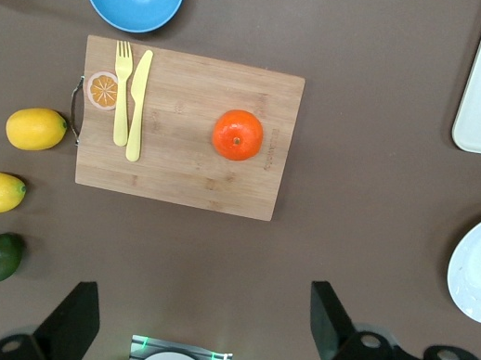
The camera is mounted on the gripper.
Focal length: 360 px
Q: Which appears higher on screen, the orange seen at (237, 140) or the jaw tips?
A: The orange seen at (237, 140)
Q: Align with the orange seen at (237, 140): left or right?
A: Right
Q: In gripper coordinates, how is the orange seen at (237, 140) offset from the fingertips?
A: 0.9 in to the right, 2.0 in up, 13.5 in forward
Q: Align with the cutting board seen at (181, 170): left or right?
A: Left
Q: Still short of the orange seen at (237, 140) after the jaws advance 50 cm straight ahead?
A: No
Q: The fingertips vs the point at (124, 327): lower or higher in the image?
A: Higher
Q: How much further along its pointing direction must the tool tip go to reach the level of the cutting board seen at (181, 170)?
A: ~16.3 in
